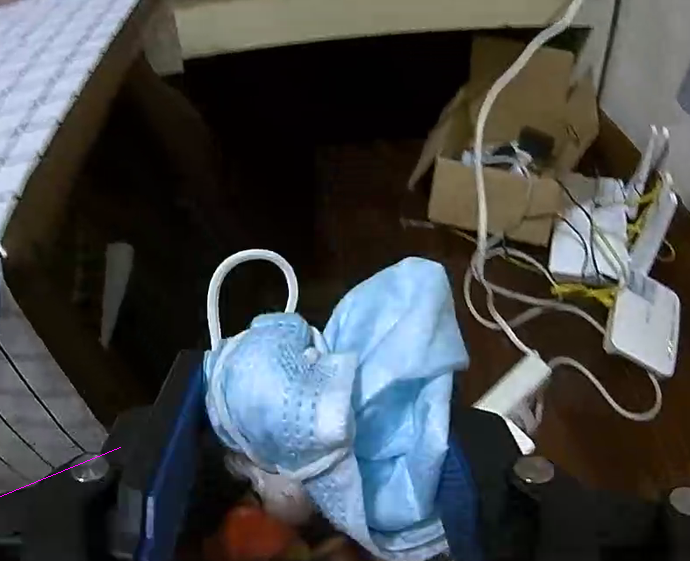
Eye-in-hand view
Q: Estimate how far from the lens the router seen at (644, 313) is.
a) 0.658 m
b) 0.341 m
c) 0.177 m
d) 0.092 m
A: a)
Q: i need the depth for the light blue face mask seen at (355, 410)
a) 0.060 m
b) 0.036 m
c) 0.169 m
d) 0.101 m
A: d)
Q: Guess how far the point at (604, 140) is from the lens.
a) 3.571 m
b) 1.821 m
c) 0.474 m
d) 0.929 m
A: d)
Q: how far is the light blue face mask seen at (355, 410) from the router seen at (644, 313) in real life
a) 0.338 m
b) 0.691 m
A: b)
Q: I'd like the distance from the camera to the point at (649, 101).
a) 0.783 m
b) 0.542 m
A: a)
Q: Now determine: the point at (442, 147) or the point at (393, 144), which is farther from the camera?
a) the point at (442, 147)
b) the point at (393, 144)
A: b)
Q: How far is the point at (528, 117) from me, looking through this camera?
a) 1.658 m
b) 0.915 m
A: b)
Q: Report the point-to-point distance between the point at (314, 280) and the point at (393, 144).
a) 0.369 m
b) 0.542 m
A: a)
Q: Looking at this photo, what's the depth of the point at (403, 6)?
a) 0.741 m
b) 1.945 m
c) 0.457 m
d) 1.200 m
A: a)
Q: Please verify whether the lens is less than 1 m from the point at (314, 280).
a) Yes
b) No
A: a)
